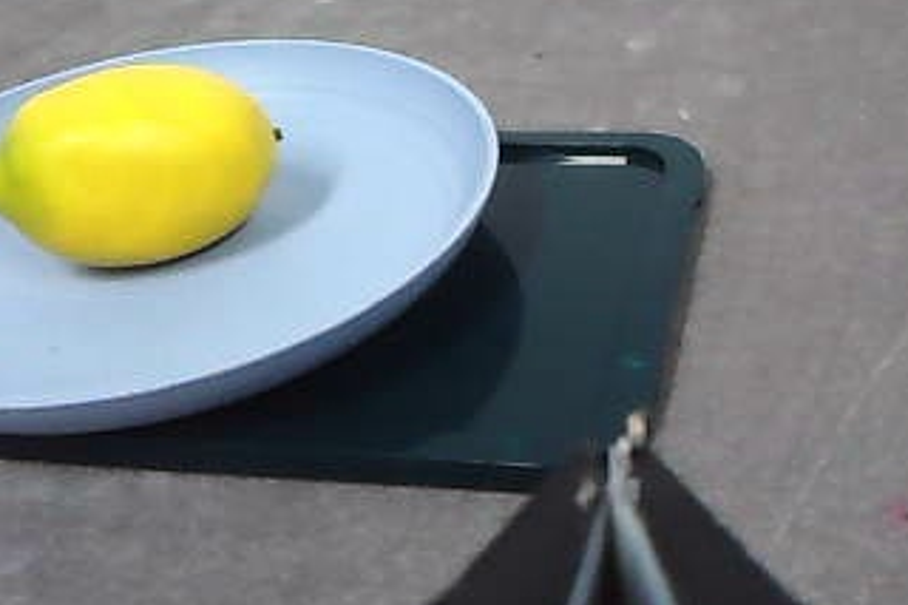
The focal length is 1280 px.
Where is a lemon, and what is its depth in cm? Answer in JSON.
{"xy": [137, 163], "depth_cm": 34.2}
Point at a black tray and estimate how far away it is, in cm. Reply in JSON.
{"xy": [526, 353], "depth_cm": 33.8}
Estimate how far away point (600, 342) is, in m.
0.339
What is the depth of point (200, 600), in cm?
28.1
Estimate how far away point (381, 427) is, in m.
0.316
